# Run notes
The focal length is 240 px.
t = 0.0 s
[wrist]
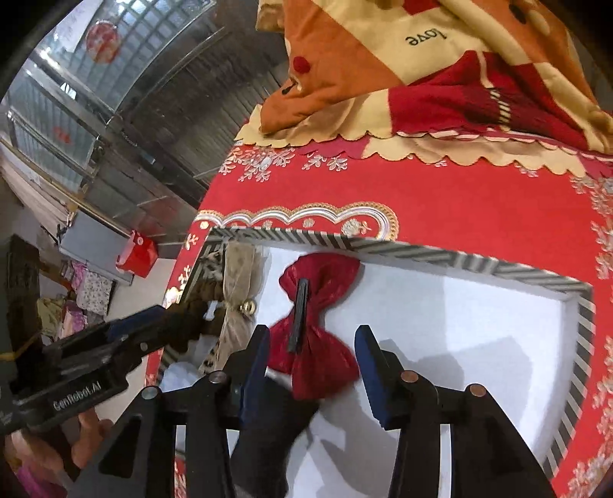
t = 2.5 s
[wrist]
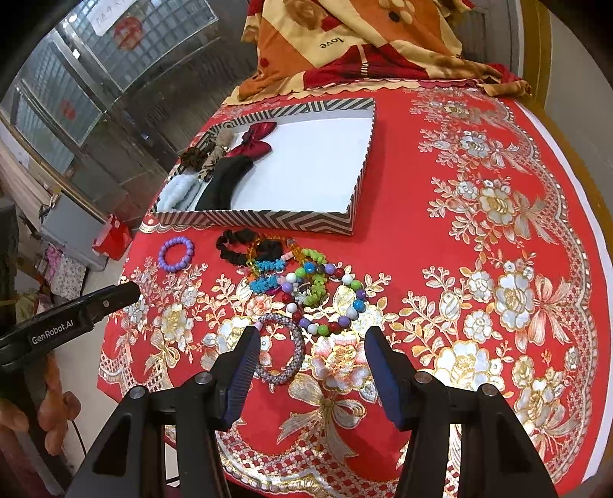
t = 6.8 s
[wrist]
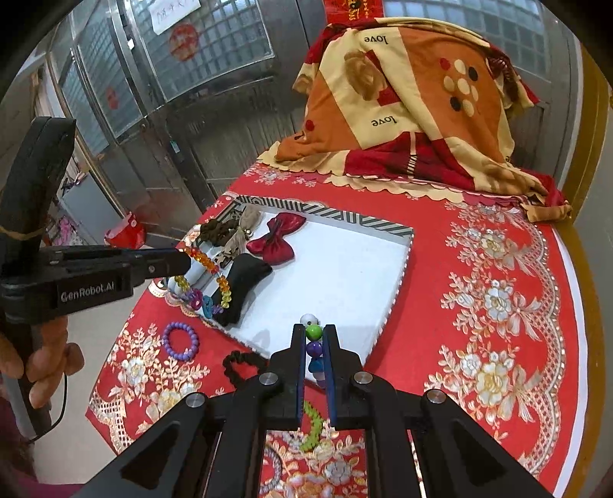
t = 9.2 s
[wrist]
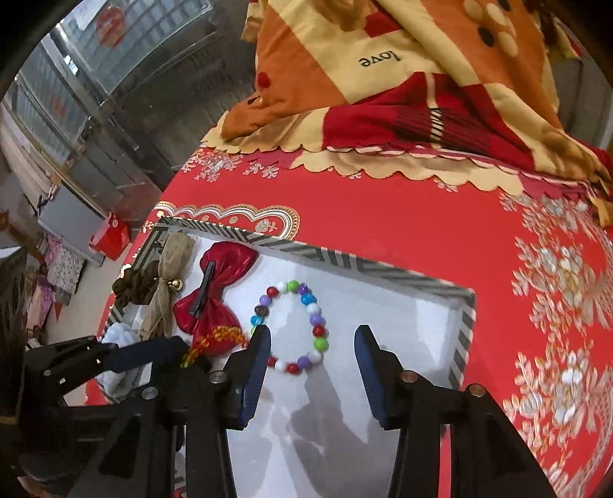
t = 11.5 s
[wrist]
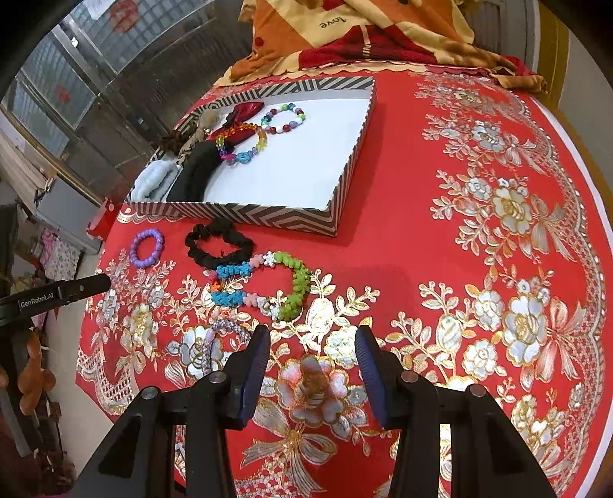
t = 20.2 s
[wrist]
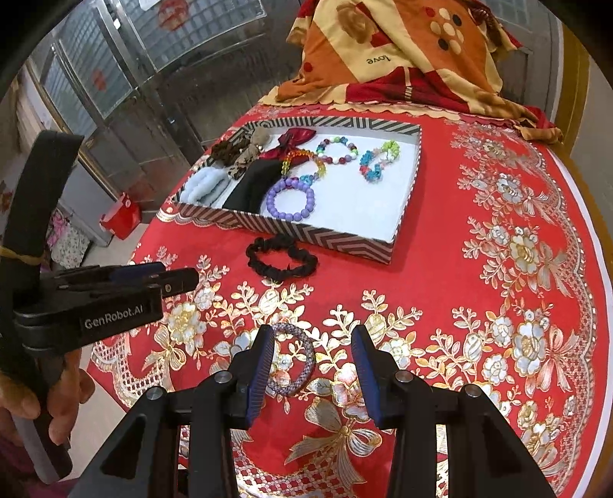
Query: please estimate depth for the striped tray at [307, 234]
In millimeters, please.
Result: ~230 mm
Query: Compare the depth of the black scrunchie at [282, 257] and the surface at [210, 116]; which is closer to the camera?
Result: the black scrunchie at [282, 257]
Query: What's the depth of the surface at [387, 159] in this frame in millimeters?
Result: ~283 mm
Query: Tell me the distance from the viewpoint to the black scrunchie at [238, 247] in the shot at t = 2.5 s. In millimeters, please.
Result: ~267 mm
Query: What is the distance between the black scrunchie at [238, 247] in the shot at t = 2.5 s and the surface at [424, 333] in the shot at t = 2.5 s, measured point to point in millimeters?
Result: ~215 mm
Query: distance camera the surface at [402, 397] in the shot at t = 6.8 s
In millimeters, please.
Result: ~69 mm
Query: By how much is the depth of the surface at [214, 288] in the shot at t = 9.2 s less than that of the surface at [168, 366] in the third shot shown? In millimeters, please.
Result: 78 mm
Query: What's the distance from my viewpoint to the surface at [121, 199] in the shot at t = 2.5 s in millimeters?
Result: ~1492 mm
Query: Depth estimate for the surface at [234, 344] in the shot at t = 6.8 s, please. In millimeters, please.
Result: ~285 mm
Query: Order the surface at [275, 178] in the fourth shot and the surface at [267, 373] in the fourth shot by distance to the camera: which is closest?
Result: the surface at [267, 373] in the fourth shot
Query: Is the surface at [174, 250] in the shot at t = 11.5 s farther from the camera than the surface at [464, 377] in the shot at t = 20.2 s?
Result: yes
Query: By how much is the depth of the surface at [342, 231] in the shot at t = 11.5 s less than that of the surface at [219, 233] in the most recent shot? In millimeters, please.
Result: 109 mm
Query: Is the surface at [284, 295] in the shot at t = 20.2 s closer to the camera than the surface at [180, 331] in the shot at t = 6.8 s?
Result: yes
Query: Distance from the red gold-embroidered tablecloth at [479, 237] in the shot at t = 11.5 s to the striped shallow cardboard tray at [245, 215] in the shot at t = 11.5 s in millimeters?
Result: ~197 mm
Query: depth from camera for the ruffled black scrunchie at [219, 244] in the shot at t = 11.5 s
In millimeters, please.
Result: ~218 mm
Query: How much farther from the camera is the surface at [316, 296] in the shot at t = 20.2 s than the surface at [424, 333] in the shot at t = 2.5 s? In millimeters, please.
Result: 50 mm
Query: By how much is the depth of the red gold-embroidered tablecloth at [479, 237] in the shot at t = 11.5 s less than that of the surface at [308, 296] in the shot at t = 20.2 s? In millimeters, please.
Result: 70 mm
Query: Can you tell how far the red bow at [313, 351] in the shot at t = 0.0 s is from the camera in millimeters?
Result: ~155 mm
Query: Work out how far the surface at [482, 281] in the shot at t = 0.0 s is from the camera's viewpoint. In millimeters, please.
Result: ~129 mm
